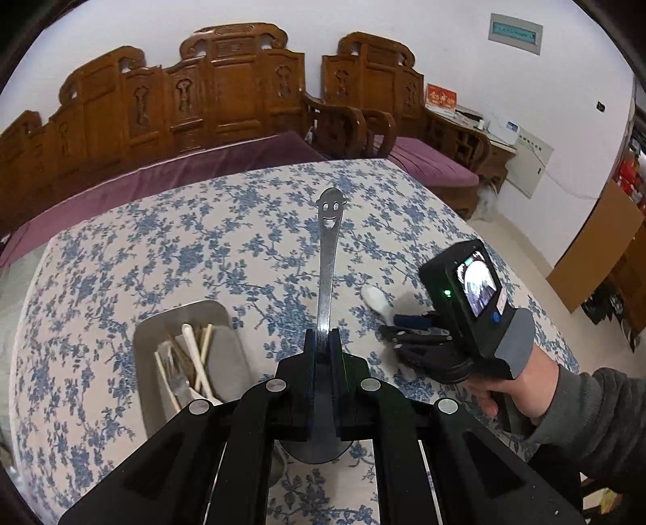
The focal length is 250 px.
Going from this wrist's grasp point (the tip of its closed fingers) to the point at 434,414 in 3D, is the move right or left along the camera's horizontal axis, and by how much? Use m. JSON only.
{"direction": "right", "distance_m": 0.035}

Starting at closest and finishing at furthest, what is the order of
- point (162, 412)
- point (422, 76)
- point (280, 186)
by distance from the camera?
point (162, 412), point (280, 186), point (422, 76)

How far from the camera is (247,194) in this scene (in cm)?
50.7

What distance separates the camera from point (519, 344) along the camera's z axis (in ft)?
0.489

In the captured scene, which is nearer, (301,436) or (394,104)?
(301,436)

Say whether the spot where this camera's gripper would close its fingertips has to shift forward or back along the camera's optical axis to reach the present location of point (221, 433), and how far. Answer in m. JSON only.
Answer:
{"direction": "back", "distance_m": 0.068}

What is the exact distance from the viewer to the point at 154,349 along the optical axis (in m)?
0.253

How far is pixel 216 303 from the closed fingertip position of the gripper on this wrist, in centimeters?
17.8

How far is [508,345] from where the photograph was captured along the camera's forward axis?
5.92 inches

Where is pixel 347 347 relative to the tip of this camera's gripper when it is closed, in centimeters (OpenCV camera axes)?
(3.1, 5.6, 16.8)

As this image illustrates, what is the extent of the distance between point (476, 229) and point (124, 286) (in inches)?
71.58

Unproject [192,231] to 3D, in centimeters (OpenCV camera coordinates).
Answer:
(-24.3, -8.1, 41.4)

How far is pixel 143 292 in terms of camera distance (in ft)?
1.034

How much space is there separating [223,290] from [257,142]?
945 mm

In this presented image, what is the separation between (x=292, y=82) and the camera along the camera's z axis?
3.143ft

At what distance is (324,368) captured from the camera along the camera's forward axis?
116mm

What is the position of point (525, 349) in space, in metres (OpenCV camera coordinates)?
(0.165, 0.061, 0.145)

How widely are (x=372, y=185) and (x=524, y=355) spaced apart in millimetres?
527

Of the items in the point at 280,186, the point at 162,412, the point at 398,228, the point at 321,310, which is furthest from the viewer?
the point at 280,186

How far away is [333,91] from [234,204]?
1.046m

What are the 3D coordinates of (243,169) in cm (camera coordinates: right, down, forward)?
(-29.2, -38.8, 82.8)

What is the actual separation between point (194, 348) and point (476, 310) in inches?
11.40

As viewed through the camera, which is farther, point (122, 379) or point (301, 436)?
point (122, 379)

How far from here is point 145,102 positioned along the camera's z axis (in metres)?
0.716

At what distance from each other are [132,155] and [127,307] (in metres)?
1.013

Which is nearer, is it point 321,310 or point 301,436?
point 301,436

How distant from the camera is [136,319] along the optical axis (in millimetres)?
283
